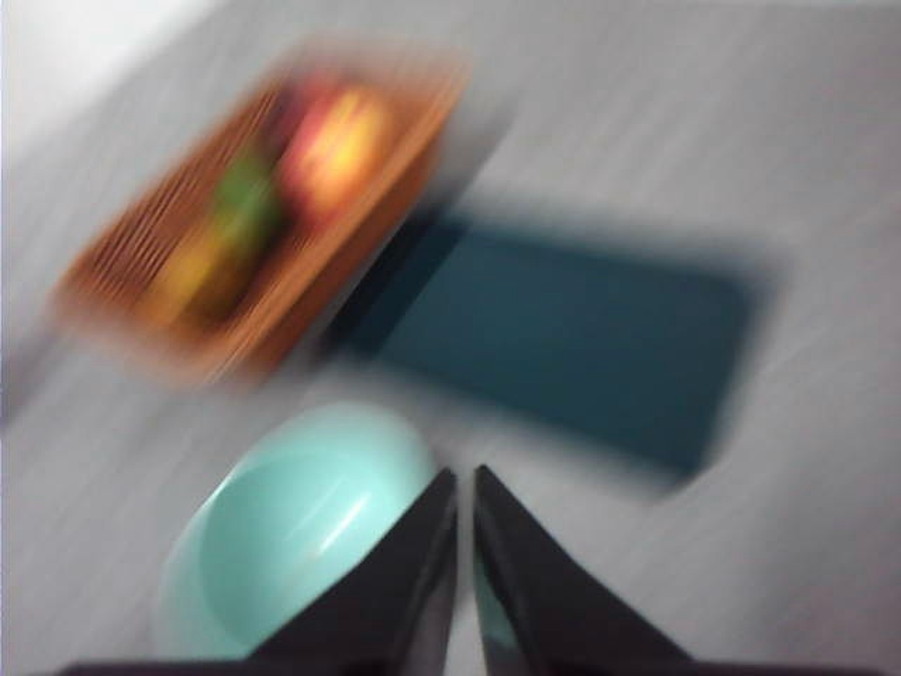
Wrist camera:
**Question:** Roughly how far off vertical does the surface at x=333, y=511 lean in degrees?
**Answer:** 36

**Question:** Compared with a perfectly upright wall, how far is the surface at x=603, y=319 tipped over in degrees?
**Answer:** 89

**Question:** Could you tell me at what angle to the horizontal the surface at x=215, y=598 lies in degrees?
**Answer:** 67

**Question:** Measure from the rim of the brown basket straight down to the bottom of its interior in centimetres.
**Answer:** 5.4

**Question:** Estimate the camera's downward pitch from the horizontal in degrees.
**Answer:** 50

